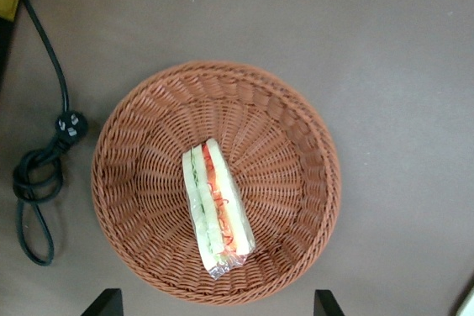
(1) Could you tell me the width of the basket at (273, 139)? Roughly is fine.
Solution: 11in
